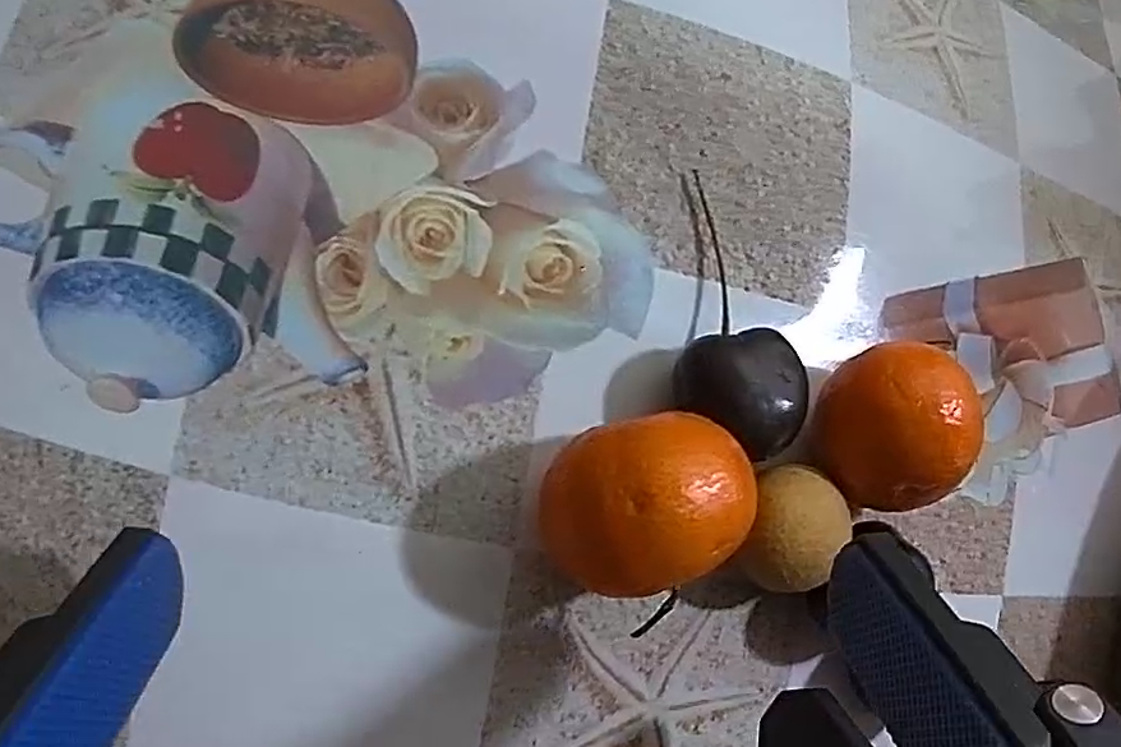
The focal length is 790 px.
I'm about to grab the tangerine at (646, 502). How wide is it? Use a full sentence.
From the image, the width of the tangerine at (646, 502) is estimated at 37 mm.
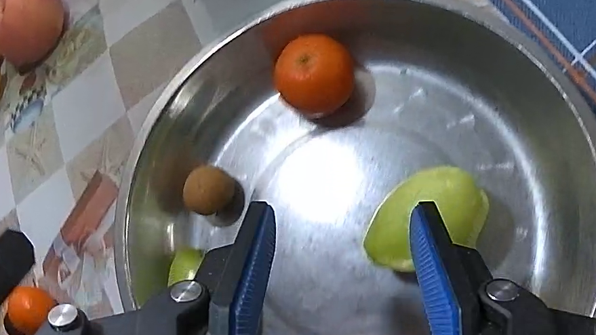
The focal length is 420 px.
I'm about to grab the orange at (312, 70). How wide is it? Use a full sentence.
From the image, the width of the orange at (312, 70) is estimated at 40 mm.
